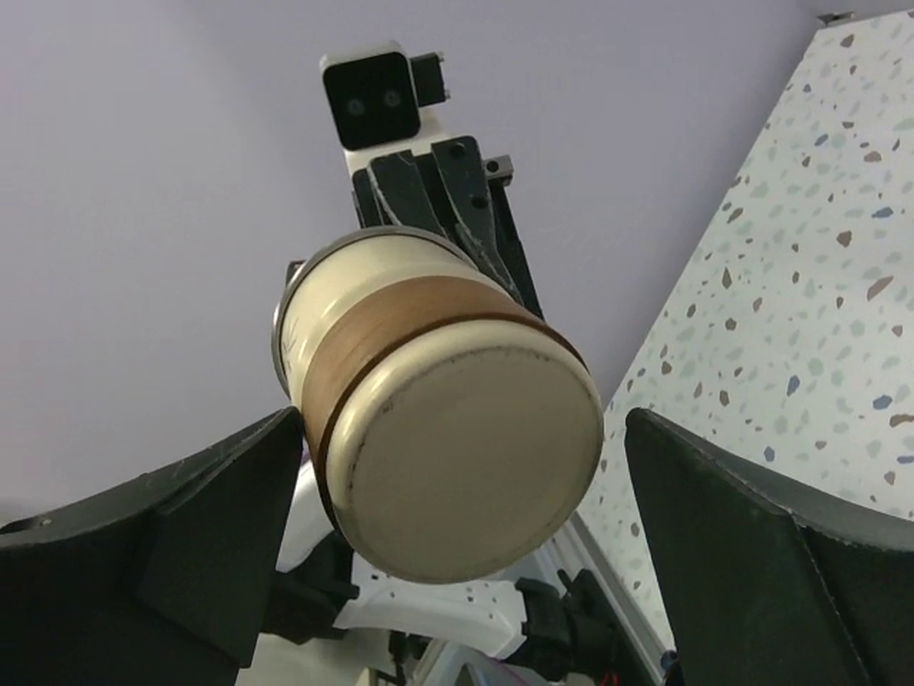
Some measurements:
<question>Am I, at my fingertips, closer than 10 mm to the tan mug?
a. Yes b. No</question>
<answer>b</answer>
